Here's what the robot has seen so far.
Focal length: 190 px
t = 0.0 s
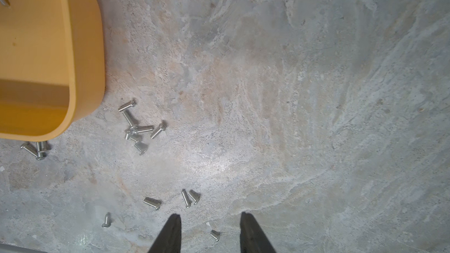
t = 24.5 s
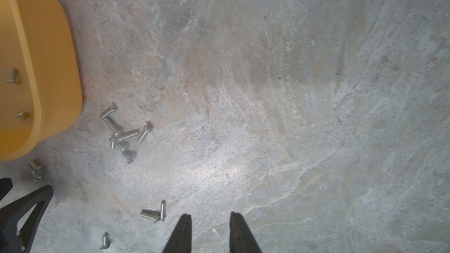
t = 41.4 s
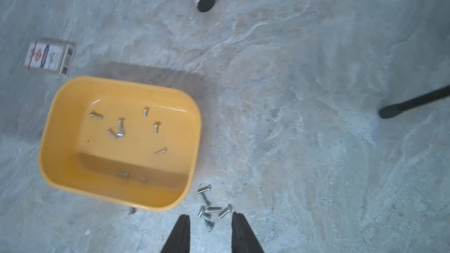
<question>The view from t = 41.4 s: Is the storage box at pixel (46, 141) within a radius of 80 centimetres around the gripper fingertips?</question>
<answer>Yes.</answer>
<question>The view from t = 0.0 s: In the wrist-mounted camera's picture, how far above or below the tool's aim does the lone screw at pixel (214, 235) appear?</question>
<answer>Down by 17.0 centimetres.</answer>
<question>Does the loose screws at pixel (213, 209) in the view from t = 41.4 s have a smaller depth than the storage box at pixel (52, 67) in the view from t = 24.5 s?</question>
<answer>No.</answer>
